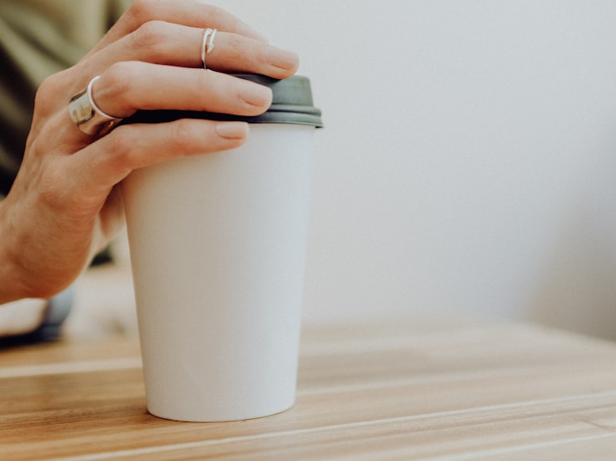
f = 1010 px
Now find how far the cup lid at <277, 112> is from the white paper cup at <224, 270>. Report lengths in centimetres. 7.2 cm.
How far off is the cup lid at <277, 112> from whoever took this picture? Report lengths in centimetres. 43.7 cm.
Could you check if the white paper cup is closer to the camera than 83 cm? Yes.
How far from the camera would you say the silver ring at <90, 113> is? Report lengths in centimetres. 44.9 cm.
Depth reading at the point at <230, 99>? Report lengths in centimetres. 42.2 cm.
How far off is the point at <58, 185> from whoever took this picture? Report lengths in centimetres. 46.8 cm.
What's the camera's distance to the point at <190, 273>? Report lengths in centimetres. 44.2 cm.
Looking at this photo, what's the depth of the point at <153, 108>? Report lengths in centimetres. 43.5 cm.
